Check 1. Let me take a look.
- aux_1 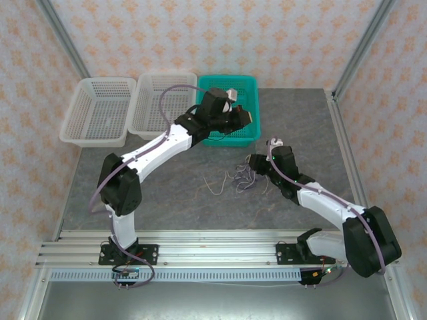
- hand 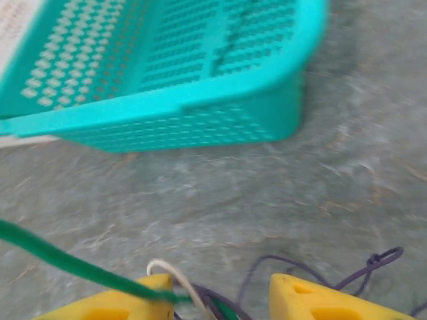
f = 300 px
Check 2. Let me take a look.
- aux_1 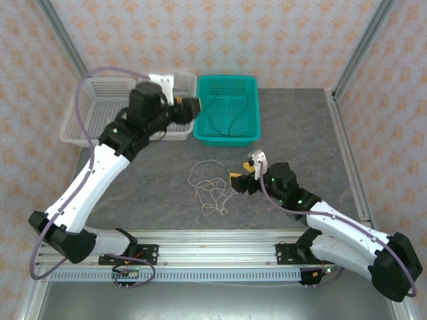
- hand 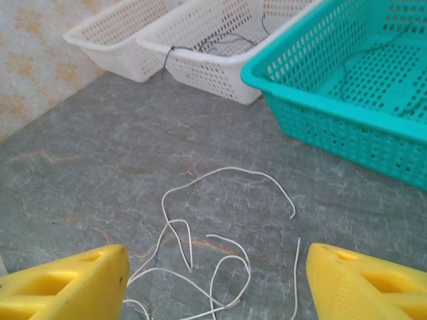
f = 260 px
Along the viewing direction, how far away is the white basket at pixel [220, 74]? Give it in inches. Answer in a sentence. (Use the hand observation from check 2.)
The estimated depth of the white basket at pixel [220, 74] from the camera is 14.7 inches.
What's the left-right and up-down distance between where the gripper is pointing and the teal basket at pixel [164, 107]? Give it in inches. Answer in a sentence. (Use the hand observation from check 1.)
The end effector points straight at the teal basket at pixel [164, 107] after shifting 1.1 inches left and 1.5 inches up.
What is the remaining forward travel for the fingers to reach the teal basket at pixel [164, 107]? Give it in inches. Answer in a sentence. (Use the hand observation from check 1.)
The approach-axis offset between the TCP and the teal basket at pixel [164, 107] is 2.9 inches.
